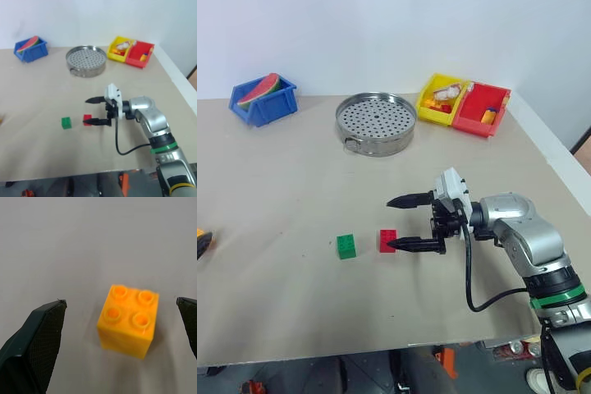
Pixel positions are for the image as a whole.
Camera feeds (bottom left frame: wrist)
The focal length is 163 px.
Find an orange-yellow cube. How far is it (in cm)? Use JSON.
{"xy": [128, 320], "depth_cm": 10.3}
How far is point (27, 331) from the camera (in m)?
0.062
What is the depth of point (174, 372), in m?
0.111
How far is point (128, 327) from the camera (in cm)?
10.1
